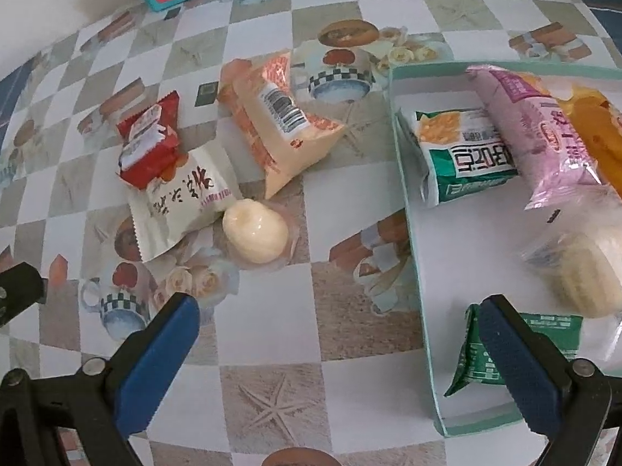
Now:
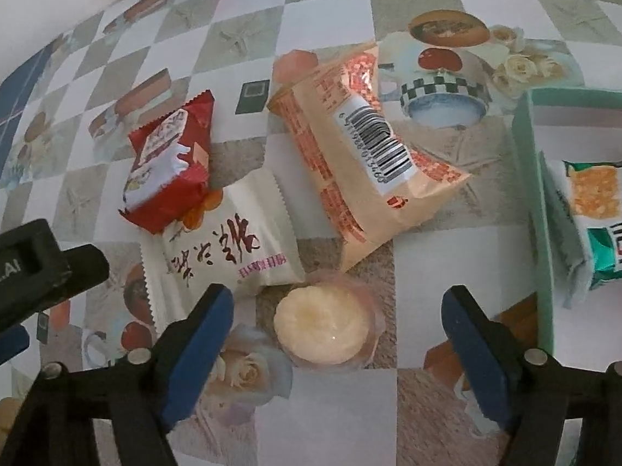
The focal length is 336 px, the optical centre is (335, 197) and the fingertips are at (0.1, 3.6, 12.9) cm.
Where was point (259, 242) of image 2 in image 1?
[213, 182]
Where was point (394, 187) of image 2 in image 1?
[293, 134]
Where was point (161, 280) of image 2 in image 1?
[145, 224]
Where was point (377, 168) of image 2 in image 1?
[283, 124]
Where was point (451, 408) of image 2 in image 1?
[353, 291]
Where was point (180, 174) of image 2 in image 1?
[161, 141]
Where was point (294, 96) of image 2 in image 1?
[233, 88]
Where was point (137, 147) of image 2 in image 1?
[124, 133]
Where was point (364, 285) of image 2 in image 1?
[284, 208]
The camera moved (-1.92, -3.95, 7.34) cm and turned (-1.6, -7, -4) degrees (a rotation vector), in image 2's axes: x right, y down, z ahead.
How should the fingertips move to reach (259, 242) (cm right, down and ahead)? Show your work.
In image 1: (213, 182)
Lens distortion: small
With the camera's turn undone = (213, 182) rotated by (1.6, 7, 4) degrees = (259, 166)
Parallax in y = 166 − 242 = -76 px
Pixels from centre = 166 − 197 = -31 px
Depth = (focal length × move down − pixels from centre × move ahead) ÷ parallax = (336 × (-3.95) − (-31) × 7.34) ÷ (-76) = (-1327.2 − (-227.54)) ÷ (-76) = -1099.66 ÷ (-76) = 14.5 cm
Right of the camera = (x − centre x) × depth ÷ focal length = (259 − 335) × 14.5 ÷ 336 = -3.3 cm
Down from the camera = (y − centre y) × depth ÷ focal length = (242 − 197) × 14.5 ÷ 336 = 1.9 cm
Offset = (right, down, depth) − fingertips = (-3.3, 1.9, 14.5) − (0.1, 3.6, 12.9) = (-3.4, -1.7, 1.6) cm
Is that point where the fingertips would close? no
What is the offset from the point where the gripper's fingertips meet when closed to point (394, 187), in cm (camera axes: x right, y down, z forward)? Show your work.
In image 1: (293, 134)
Lens distortion: small
With the camera's turn undone = (293, 134) rotated by (1.6, 7, 4) degrees = (339, 123)
Parallax in y = 123 − 187 = -64 px
Pixels from centre = 123 − 197 = -74 px
Depth = (focal length × move down − pixels from centre × move ahead) ÷ parallax = (336 × (-3.95) − (-74) × 7.34) ÷ (-64) = (-1327.2 − (-543.16)) ÷ (-64) = -784.04 ÷ (-64) = 12.3 cm
Right of the camera = (x − centre x) × depth ÷ focal length = (394 − 335) × 12.3 ÷ 336 = 2.2 cm
Down from the camera = (y − centre y) × depth ÷ focal length = (187 − 197) × 12.3 ÷ 336 = -0.4 cm
Offset = (right, down, depth) − fingertips = (2.2, -0.4, 12.3) − (0.1, 3.6, 12.9) = (2.1, -4.0, -0.6) cm
Is that point where the fingertips would close? no
